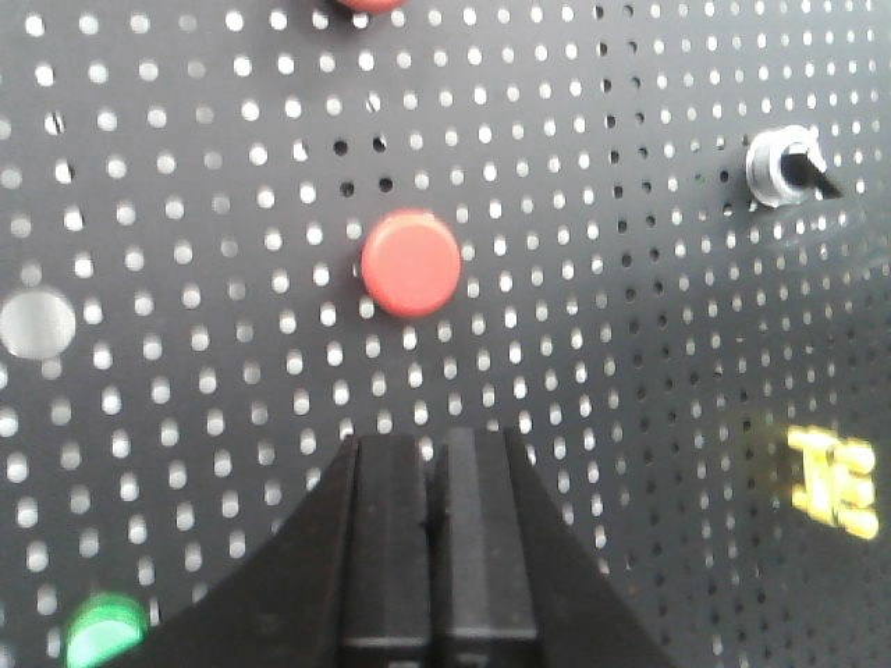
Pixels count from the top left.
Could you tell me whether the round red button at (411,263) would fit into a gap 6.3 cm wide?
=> yes
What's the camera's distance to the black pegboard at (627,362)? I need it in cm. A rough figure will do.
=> 32 cm
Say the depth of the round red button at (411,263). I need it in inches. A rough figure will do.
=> 10 in
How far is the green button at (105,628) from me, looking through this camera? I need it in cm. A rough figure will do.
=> 23 cm
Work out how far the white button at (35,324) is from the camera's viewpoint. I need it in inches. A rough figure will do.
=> 9 in
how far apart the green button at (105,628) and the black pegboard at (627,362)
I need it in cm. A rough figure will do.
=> 24 cm
